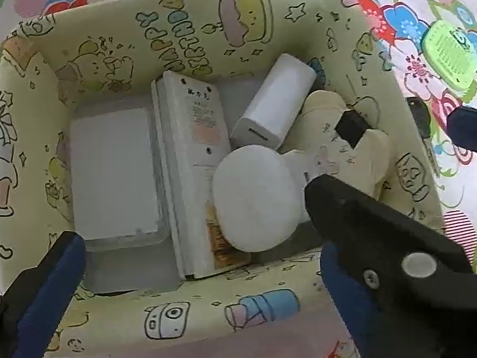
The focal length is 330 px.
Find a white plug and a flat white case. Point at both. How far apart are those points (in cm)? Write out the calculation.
White plug: at (275, 103), depth ≈ 18.3 cm
Flat white case: at (115, 172), depth ≈ 18.4 cm
Offset across the image ≈ 10.0 cm
Depth offset = 18.4 − 18.3 = 0.1 cm
Distance = √(offset across the image² + depth offset²) = √(10.0² + 0.1²) = 10.0 cm
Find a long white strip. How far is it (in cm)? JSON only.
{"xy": [192, 169], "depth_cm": 17.9}
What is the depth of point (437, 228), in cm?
11.9
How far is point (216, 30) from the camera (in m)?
0.180
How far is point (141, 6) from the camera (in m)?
0.155
